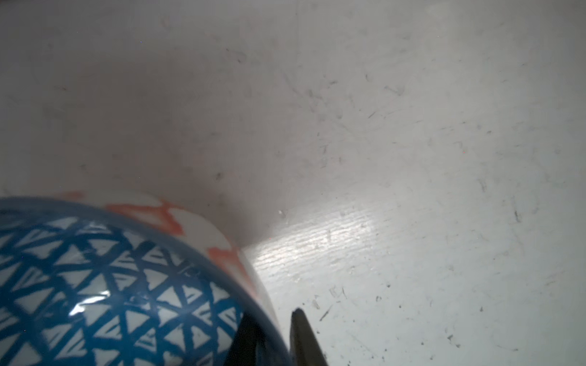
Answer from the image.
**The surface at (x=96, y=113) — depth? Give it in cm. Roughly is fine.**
Around 10 cm.

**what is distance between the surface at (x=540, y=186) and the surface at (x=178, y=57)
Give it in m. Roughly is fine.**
Around 0.20 m.

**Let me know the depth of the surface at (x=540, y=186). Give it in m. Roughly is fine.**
Around 0.15 m.

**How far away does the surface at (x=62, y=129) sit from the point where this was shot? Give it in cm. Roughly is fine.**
Around 10 cm.

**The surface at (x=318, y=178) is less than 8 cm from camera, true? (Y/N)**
N.

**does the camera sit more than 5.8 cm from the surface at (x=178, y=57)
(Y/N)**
Y.

